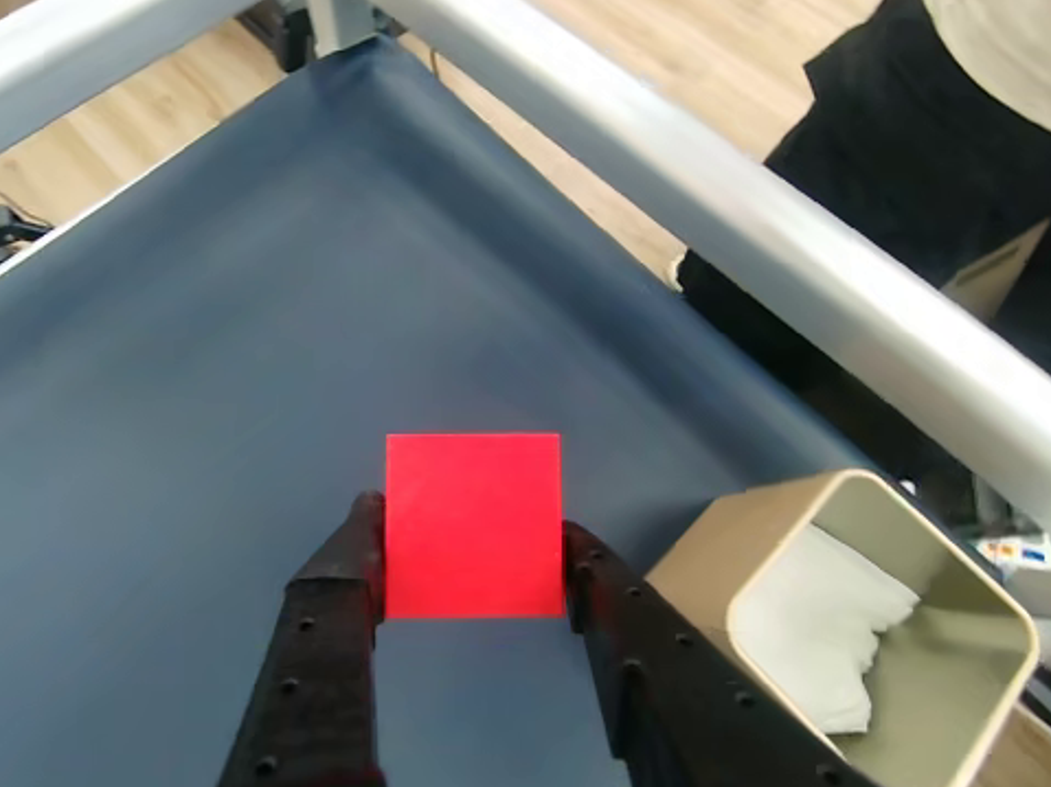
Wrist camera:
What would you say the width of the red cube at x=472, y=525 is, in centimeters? 3.9
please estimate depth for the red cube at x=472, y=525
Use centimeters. 11.9
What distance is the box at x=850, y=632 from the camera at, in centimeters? 20.8
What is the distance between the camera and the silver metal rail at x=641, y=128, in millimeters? 209
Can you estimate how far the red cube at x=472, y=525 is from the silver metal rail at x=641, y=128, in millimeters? 171
